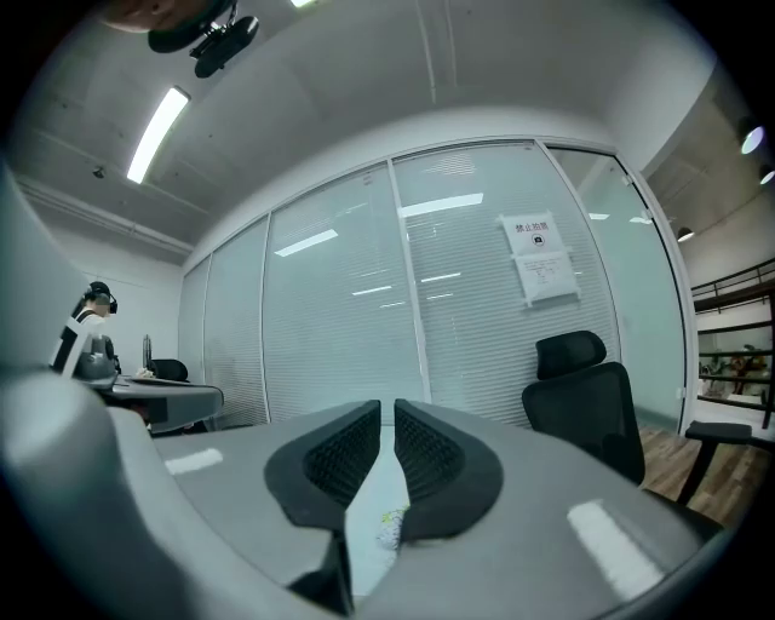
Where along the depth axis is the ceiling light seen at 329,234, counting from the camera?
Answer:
Approx. 1.165 metres.
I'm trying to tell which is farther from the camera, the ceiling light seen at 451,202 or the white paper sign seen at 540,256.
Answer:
The ceiling light.
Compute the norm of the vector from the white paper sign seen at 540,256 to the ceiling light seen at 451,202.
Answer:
Approx. 0.583 metres.
